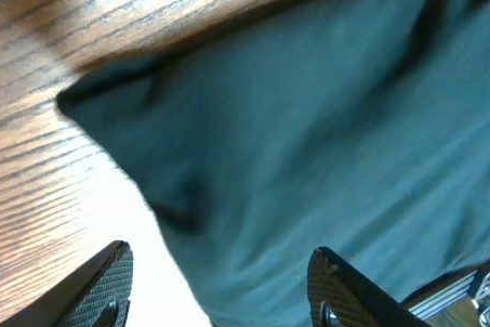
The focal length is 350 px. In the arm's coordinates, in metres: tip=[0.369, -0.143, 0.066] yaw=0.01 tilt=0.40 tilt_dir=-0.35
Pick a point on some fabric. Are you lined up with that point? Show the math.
Fabric: pixel (323, 130)
Going straight down, the gripper lands at: (165, 137)
Offset right in the image ≈ 0.077 m
Offset up in the image ≈ -0.012 m
Image right, in the arm's axes = (cos(yaw), sin(yaw)) = (cos(0.01), sin(0.01)) = (1.000, 0.010)
Image up, in the arm's axes = (-sin(yaw), cos(yaw)) = (-0.010, 1.000)
Move = offset right × image right + offset up × image up = 0.077 × (1.000, 0.010) + (-0.012) × (-0.010, 1.000) = (0.077, -0.011) m
Target = tip + move = (0.369, -0.143) + (0.077, -0.011) = (0.446, -0.154) m
Length of the move = √(0.077² + (-0.011)²) = 0.078 m
Lined up (within 0.02 m)? 0.078 ≥ 0.02, so no
